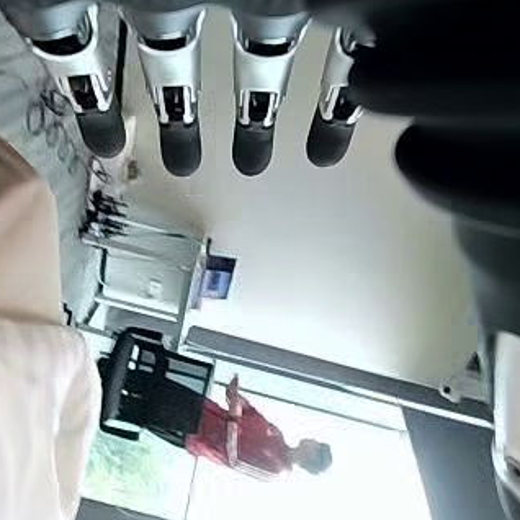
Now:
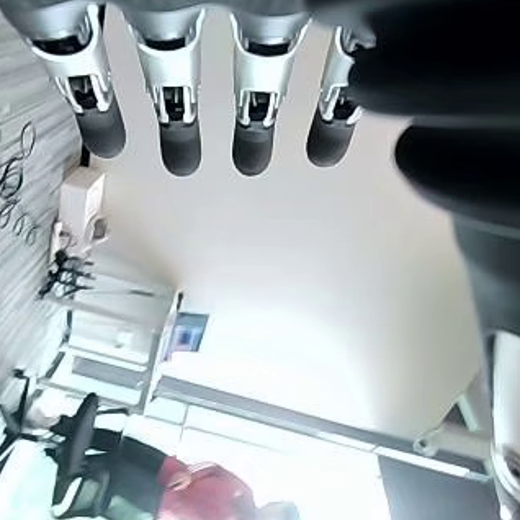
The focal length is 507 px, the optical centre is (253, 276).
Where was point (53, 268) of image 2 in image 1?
[90, 208]
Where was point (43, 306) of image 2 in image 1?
[82, 244]
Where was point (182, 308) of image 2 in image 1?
[211, 251]
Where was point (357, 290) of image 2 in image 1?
[384, 232]
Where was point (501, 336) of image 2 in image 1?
on the gripper
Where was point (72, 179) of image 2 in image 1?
hidden
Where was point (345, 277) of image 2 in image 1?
[373, 219]
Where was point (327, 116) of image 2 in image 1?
on the gripper
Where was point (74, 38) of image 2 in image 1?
on the gripper
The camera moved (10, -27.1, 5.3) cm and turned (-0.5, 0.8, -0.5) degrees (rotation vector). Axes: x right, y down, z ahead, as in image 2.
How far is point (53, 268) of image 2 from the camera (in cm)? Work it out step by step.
Match in image 1: (90, 208)
Lens distortion: small
Corrected for the turn = (90, 208) rotated by (0.5, -0.8, 0.5) degrees = (83, 202)
Disparity in y = 202 − 268 = -66 px
Pixels from centre = 202 − 276 = -74 px
Depth = (focal length × move down − pixels from centre × move ahead) ÷ disparity = (507 × (-27.1) − (-74) × 5.3) ÷ (-66) = (-13739.7 − (-392.2)) ÷ (-66) = -13347.5 ÷ (-66) = 202.2 cm
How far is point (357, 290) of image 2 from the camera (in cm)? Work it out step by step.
Match in image 1: (384, 232)
Lens distortion: small
Corrected for the turn = (384, 232) rotated by (0.5, -0.8, 0.5) degrees = (377, 229)
Disparity in y = 229 − 290 = -61 px
Pixels from centre = 229 − 276 = -47 px
Depth = (focal length × move down − pixels from centre × move ahead) ÷ disparity = (507 × (-27.1) − (-47) × 5.3) ÷ (-61) = (-13739.7 − (-249.1)) ÷ (-61) = -13490.6 ÷ (-61) = 221.2 cm
